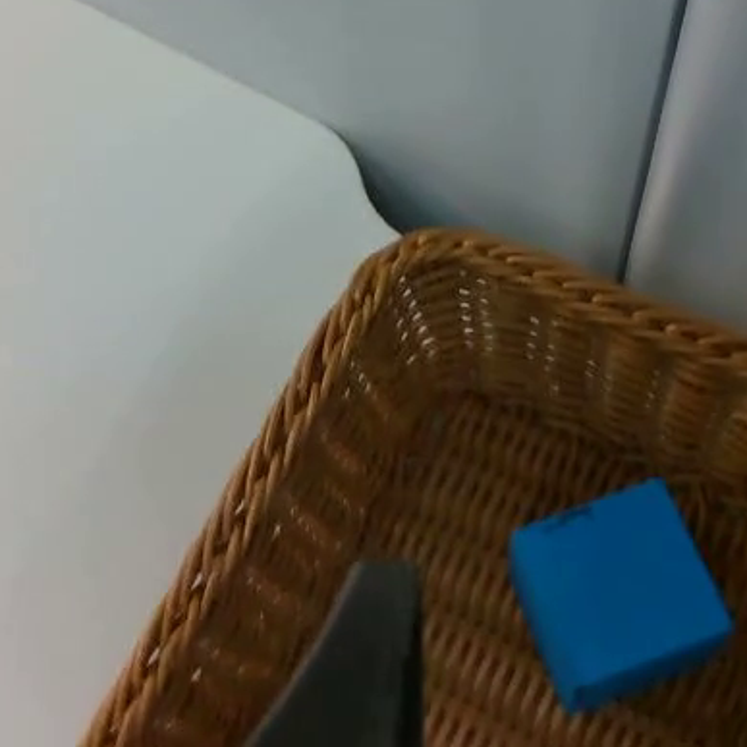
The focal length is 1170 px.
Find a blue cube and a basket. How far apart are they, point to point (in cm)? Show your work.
Blue cube: pixel (618, 597), depth ≈ 34.1 cm
Basket: pixel (485, 388), depth ≈ 42.5 cm
Difference across the image ≈ 6.4 cm
Depth difference = 42.5 - 34.1 = 8.4 cm
Straight-line distance = sqrt(difference across the image^2 + depth difference^2) = sqrt(6.4^2 + 8.4^2) = 10.6 cm
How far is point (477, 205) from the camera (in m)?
0.479
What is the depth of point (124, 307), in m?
0.464
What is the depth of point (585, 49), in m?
0.363
